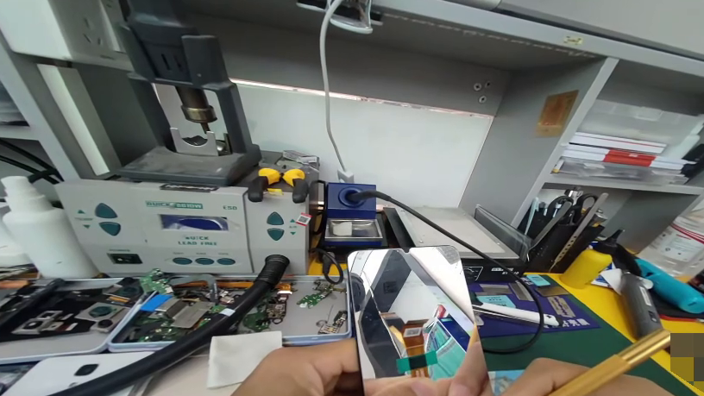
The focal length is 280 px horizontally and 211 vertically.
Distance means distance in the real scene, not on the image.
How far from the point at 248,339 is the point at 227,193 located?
0.16 meters

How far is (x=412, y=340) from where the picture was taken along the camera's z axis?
12.8 centimetres

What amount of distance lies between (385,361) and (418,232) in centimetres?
25.1

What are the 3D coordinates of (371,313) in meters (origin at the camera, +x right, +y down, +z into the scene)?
(0.010, 0.082, 0.136)

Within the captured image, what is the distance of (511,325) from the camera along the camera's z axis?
9.42 inches

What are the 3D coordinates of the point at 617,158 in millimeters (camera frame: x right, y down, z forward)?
(347, -69, 333)

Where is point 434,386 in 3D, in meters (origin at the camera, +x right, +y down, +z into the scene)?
(0.040, 0.125, 0.114)

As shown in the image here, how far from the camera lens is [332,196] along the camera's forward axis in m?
0.40

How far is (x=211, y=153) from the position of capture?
1.022 feet

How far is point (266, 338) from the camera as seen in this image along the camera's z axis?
20.8 centimetres

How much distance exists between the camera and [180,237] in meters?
0.27

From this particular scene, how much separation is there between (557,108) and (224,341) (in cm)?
47.1

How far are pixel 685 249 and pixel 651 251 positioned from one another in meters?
0.05

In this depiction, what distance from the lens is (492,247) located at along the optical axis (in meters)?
0.33

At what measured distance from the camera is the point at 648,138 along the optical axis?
33.9 centimetres

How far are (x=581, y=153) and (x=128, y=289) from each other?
0.54 meters

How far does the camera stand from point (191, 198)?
26.1cm
